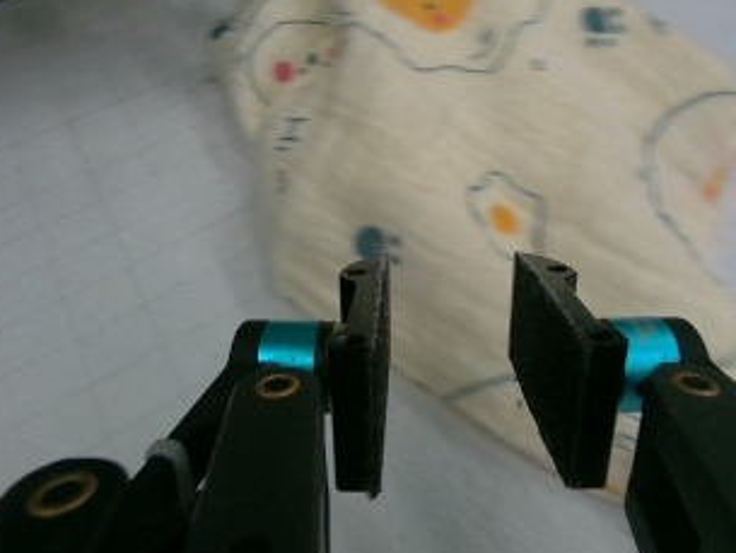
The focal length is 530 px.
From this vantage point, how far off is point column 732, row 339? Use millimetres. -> 154 mm
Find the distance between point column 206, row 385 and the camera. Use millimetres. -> 164 mm
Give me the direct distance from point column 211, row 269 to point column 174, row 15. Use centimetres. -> 18 cm
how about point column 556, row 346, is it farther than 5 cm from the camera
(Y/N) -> Y
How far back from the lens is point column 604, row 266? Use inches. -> 7 in
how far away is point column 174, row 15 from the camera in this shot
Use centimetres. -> 29 cm
